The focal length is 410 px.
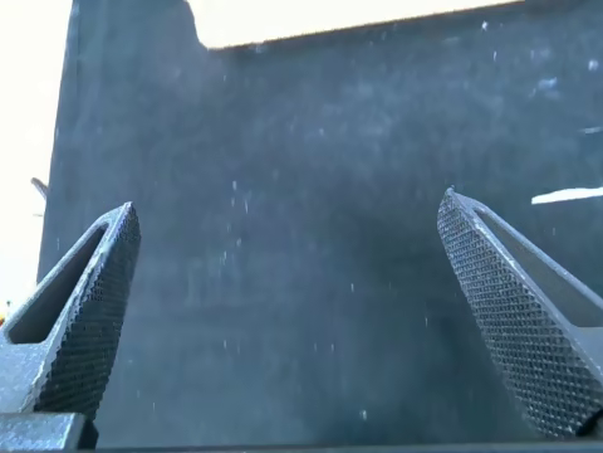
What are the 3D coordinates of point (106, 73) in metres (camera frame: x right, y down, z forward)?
(-0.238, -0.187, 0.468)

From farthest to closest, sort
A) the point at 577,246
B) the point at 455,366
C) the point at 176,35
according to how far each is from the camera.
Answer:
the point at 176,35 > the point at 577,246 > the point at 455,366

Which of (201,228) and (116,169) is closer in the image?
(201,228)

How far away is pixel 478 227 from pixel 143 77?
18.08 inches

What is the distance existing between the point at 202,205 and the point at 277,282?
4.26 inches

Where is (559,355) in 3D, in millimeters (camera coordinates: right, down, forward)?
(47, 24, 80)

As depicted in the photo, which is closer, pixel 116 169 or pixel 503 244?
pixel 503 244

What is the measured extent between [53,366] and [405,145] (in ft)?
1.255

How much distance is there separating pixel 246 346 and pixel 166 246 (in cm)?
12.5

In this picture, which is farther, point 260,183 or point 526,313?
point 260,183

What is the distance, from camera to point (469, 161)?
39.6 centimetres

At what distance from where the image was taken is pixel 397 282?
35.9 cm

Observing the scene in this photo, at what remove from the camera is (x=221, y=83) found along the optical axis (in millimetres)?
449

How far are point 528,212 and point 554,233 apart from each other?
0.026 meters

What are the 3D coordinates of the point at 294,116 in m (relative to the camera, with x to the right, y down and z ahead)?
(-0.008, -0.115, 0.427)

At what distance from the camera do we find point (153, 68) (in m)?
0.465

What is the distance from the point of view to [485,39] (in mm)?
441

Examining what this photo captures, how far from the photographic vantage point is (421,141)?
406 millimetres

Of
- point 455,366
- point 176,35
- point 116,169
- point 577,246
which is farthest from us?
point 176,35

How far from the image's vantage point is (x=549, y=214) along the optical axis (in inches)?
14.64

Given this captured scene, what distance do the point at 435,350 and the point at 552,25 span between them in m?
0.352

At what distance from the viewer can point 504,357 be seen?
98mm

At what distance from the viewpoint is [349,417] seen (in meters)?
0.329
